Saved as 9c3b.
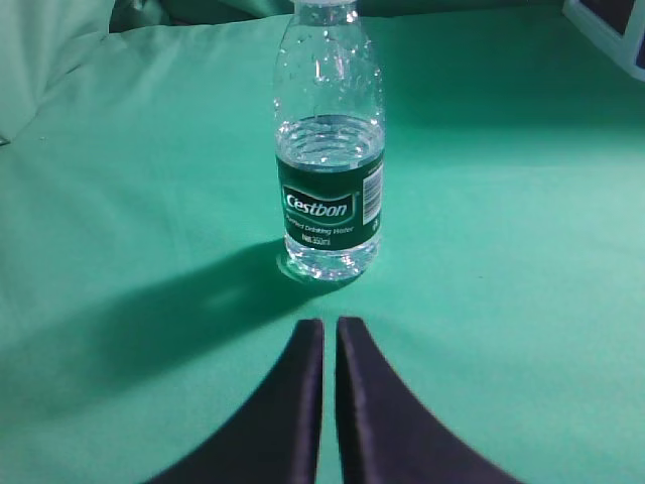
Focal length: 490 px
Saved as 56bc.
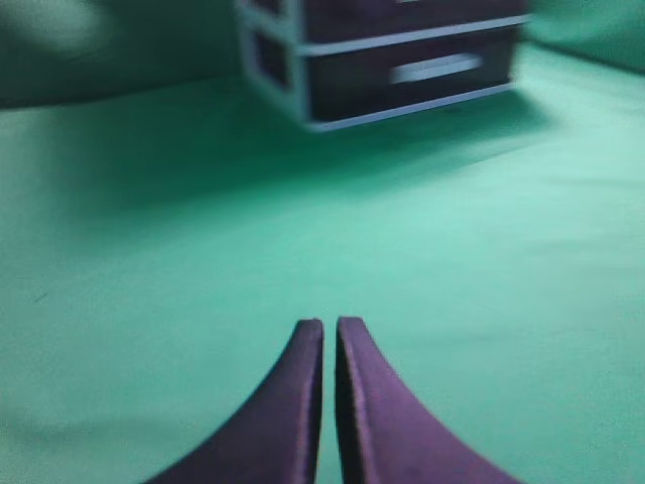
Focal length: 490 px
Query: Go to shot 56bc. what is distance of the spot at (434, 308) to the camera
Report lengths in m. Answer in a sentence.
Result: Looking through the camera, the spot at (434, 308) is about 0.352 m away.
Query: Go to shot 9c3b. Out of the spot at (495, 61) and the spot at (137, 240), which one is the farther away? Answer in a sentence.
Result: Out of the spot at (495, 61) and the spot at (137, 240), the one further from the camera is the spot at (495, 61).
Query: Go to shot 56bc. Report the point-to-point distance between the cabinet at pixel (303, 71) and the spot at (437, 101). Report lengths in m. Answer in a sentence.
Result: From the cabinet at pixel (303, 71) to the spot at (437, 101) it is 0.200 m.
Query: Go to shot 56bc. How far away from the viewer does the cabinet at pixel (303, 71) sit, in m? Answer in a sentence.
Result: Along the camera's viewing axis, the cabinet at pixel (303, 71) is 0.563 m out.
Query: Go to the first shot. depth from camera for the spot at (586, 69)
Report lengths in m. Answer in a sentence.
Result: The camera sees the spot at (586, 69) at a depth of 0.522 m.
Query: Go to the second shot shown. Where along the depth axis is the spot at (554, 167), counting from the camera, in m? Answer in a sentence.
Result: From where the picture was taken, the spot at (554, 167) is about 0.522 m away.
